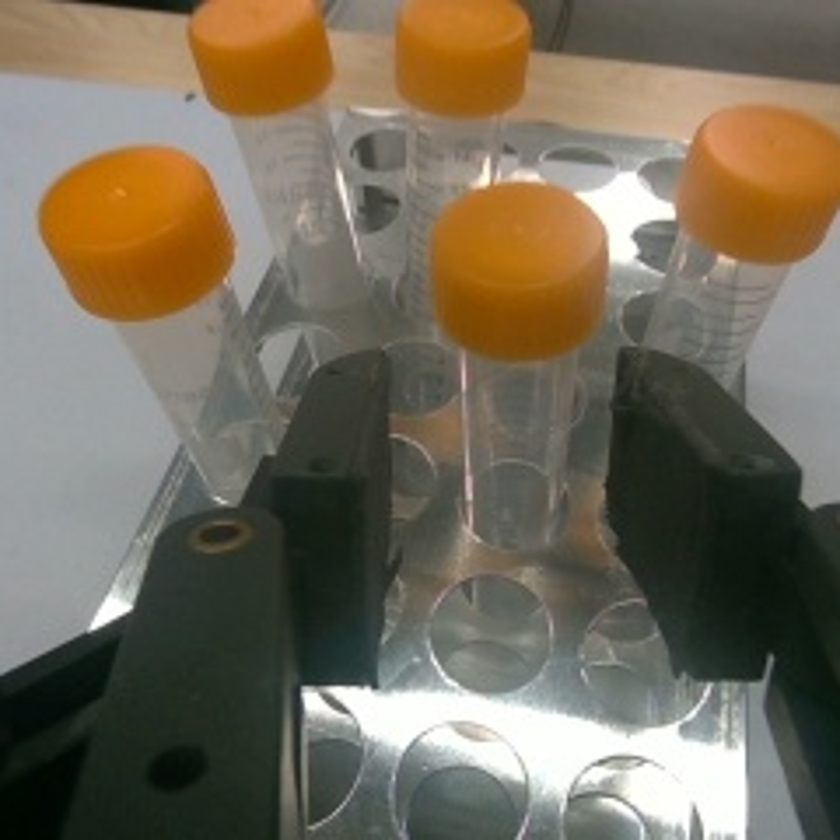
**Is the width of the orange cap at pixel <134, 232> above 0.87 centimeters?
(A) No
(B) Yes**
(B) Yes

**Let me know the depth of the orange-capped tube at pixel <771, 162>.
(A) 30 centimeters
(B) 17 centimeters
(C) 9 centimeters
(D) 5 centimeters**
(C) 9 centimeters

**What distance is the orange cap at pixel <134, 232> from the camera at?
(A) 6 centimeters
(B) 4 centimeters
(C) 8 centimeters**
(C) 8 centimeters

